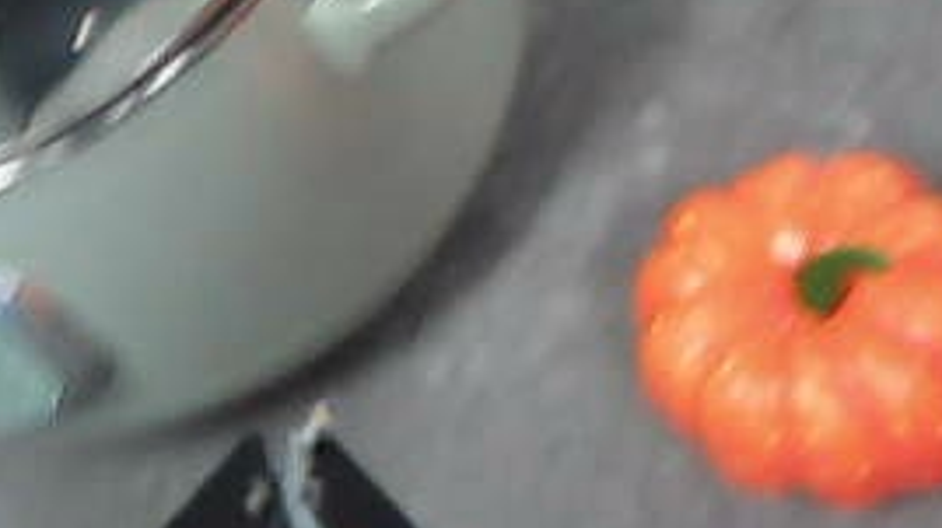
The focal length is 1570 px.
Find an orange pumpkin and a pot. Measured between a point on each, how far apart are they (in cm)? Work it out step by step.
Orange pumpkin: at (831, 347), depth ≈ 33.8 cm
Pot: at (61, 1), depth ≈ 55.3 cm
Offset across the image ≈ 21.8 cm
Depth offset = 55.3 - 33.8 = 21.5 cm
Distance = sqrt(offset across the image^2 + depth offset^2) = sqrt(21.8^2 + 21.5^2) = 30.6 cm
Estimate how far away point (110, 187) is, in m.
0.36
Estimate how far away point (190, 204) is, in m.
0.37
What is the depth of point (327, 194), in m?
0.39
